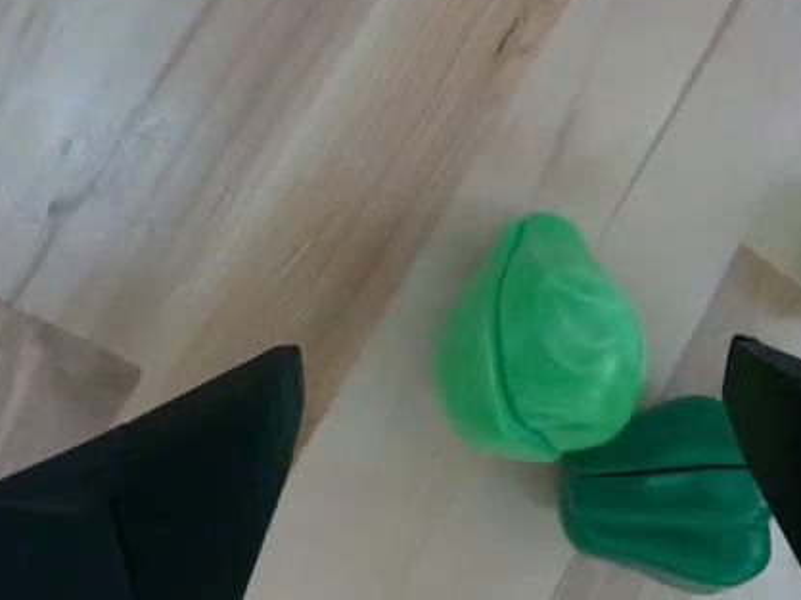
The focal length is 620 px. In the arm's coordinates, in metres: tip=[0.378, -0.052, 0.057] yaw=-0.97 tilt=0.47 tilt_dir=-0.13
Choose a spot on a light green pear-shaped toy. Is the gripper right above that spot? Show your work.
Light green pear-shaped toy: pixel (543, 351)
Spot straight below the gripper: (455, 347)
Gap right in the picture ≈ 0.016 m
Gap up in the picture ≈ 0.000 m
Picture right, in the arm's axes = (cos(yaw), sin(yaw)) = (cos(-0.97), sin(-0.97)) = (0.565, -0.825)
Picture up, in the arm's axes = (-sin(yaw), cos(yaw)) = (0.825, 0.565)
Move = gap right × picture right + gap up × picture up = 0.016 × (0.565, -0.825) + 0.000 × (0.825, 0.565) = (0.009, -0.013) m
New position = tip + move = (0.378, -0.052) + (0.009, -0.013) = (0.387, -0.065) m
Distance to move = √(0.009² + (-0.013)²) = 0.016 m
Lined up (within 0.02 m)? 0.016 < 0.02, so yes
